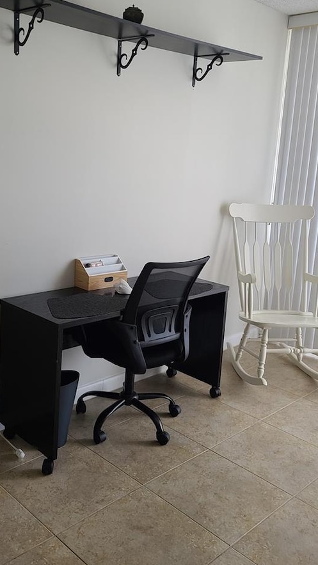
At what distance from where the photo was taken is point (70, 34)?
2.68 metres

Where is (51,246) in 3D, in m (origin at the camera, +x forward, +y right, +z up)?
(2.86, -0.54, 0.18)

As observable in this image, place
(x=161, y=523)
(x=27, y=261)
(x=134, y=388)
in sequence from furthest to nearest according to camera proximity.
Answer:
(x=134, y=388)
(x=27, y=261)
(x=161, y=523)

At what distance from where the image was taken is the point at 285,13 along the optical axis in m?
3.95

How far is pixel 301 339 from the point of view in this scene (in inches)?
156

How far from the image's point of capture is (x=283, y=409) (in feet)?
10.8

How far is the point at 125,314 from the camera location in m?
2.63

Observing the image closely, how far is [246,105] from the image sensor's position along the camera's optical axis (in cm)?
384

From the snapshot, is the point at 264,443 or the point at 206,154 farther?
the point at 206,154

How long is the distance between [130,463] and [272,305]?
2142mm

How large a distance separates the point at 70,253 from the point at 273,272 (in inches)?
74.7

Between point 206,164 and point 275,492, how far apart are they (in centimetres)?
202

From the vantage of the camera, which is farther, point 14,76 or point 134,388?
point 134,388

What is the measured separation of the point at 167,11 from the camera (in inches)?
123

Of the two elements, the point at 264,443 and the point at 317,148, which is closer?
the point at 264,443

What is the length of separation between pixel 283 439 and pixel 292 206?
1.61m

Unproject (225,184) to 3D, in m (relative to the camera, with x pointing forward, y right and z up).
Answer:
(3.85, 0.45, 0.66)

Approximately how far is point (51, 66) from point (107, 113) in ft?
1.35

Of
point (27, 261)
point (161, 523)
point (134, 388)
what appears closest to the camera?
point (161, 523)

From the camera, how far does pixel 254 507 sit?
240 centimetres

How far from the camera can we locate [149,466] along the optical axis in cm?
263

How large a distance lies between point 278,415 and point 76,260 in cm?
140

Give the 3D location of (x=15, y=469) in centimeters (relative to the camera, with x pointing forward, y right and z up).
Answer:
(252, -62, -81)
